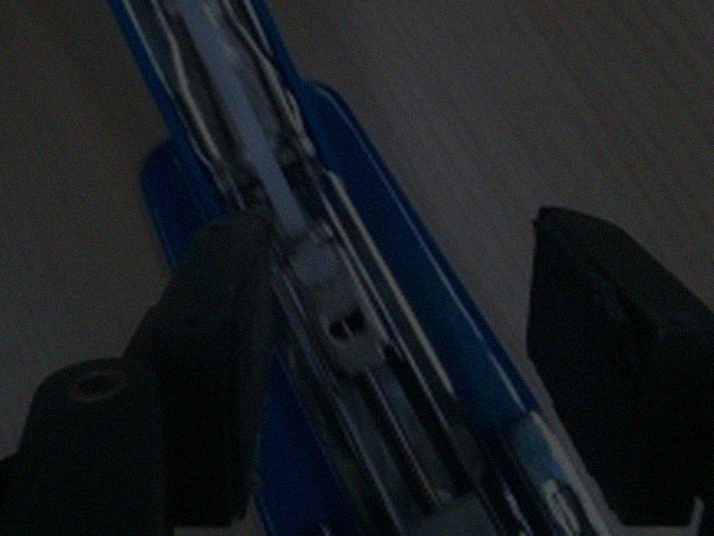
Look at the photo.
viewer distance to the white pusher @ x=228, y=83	13.1 centimetres
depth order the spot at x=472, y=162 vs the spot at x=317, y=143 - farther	the spot at x=472, y=162
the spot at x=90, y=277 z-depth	15.5 centimetres
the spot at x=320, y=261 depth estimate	12.3 centimetres
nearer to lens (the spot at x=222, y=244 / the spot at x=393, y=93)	the spot at x=222, y=244
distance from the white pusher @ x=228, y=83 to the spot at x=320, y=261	3.8 centimetres
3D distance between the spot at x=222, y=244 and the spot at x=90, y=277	8.3 centimetres
